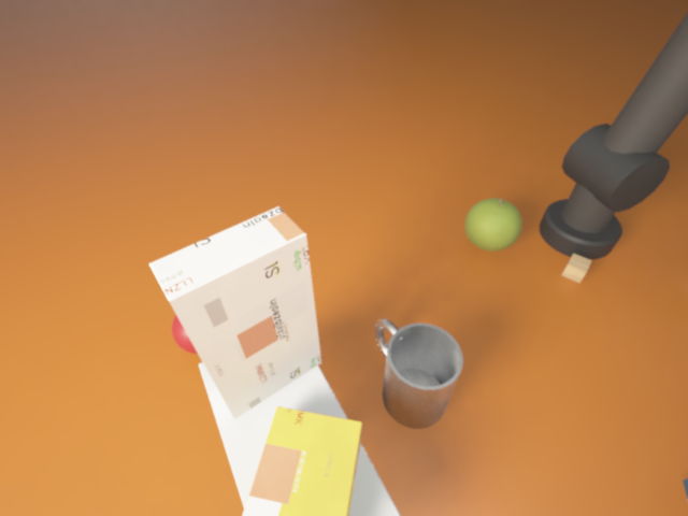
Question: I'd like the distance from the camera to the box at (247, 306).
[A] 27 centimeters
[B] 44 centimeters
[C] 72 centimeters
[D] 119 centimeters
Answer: [A] 27 centimeters

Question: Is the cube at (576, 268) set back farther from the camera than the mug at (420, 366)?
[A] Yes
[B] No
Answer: [A] Yes

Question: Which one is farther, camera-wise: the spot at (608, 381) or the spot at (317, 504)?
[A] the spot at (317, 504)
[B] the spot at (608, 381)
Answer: [B] the spot at (608, 381)

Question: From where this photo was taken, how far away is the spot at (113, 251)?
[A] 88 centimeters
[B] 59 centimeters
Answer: [B] 59 centimeters

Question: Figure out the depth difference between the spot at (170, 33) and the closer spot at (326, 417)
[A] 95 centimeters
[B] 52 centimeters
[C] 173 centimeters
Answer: [A] 95 centimeters

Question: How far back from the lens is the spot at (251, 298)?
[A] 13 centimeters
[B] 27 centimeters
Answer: [B] 27 centimeters

